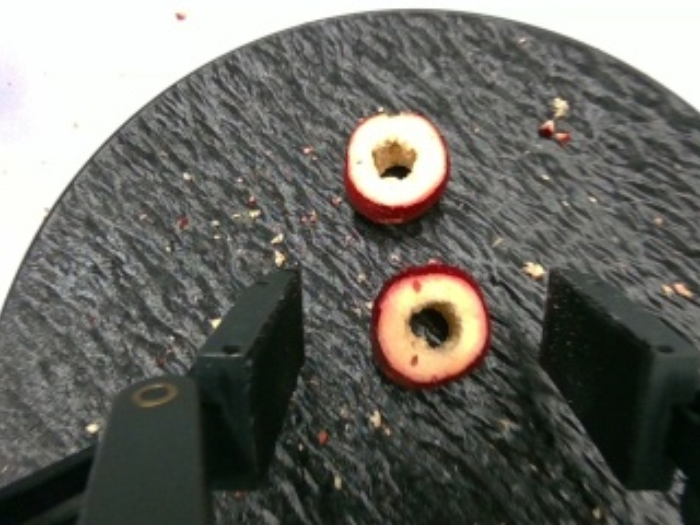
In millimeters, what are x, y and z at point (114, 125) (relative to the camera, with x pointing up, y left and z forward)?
(48, 82, 172)

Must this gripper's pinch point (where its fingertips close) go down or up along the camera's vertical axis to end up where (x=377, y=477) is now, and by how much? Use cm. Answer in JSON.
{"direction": "down", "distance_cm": 4.6}

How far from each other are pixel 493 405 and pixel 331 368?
4.4 cm

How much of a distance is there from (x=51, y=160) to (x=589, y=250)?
17.8 cm

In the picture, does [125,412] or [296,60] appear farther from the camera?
[296,60]

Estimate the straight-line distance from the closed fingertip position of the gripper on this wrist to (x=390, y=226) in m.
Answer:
0.032

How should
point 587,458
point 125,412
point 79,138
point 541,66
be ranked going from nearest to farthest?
point 125,412, point 587,458, point 541,66, point 79,138

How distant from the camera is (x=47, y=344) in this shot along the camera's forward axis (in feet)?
0.425

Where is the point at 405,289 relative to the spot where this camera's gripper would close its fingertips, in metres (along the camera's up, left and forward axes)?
(0.002, 0.004, 0.000)

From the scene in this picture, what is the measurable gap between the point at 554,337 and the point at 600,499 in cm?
5.0

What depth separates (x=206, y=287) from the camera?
0.138m

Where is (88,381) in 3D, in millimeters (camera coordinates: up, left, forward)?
(-31, 68, 129)

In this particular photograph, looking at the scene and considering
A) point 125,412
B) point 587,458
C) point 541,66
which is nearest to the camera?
point 125,412

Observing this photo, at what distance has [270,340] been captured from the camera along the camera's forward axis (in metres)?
0.077

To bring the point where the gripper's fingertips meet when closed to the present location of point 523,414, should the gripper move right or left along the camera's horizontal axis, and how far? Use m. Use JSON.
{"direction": "right", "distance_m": 0.028}

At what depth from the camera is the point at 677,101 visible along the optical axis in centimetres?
12.3

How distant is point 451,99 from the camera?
0.140m

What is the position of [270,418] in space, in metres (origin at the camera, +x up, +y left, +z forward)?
(-0.025, 0.013, 0.077)

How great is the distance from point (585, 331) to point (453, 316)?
34mm

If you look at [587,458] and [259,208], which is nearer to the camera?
[587,458]

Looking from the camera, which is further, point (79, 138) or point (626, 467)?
point (79, 138)

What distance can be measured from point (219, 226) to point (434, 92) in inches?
2.95

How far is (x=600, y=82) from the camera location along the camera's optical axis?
0.129 metres

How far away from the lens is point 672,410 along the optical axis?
0.211ft

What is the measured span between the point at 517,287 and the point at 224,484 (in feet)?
0.292

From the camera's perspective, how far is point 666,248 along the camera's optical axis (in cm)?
11.9

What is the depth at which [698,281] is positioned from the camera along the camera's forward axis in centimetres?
11.5
